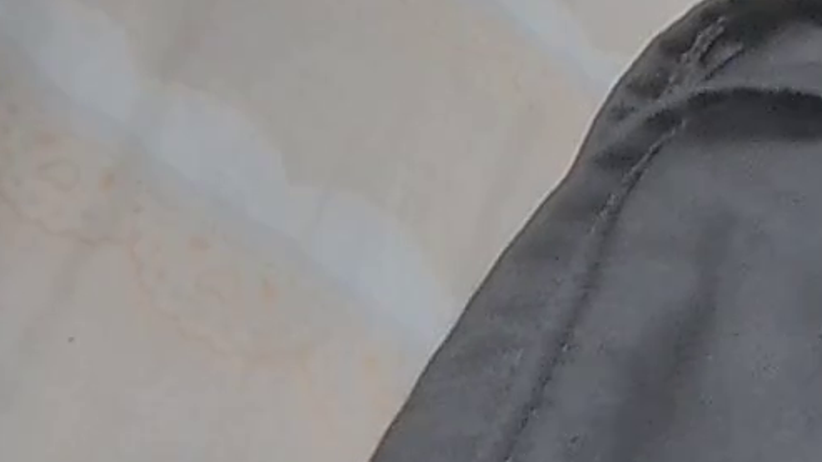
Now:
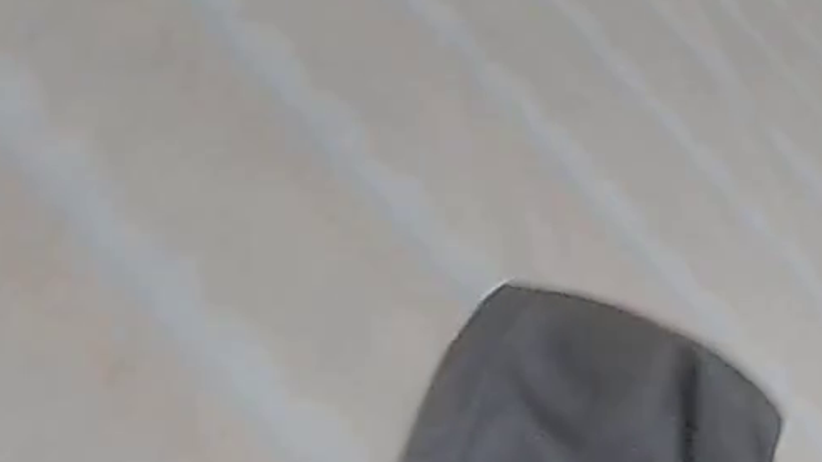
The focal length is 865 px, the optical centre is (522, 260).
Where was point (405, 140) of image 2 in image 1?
out of view
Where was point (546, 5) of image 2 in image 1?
out of view
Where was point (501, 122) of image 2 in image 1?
out of view
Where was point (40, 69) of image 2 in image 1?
out of view
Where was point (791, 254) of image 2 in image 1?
out of view
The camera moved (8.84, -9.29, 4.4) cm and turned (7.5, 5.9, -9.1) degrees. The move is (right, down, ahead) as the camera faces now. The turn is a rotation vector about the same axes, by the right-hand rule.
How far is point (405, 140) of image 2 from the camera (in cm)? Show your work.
Same point in image 1: out of view, so can't triangulate
Estimated depth: about 25.8 cm
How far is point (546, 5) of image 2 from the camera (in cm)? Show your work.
Same point in image 1: out of view, so can't triangulate
Estimated depth: about 34.9 cm
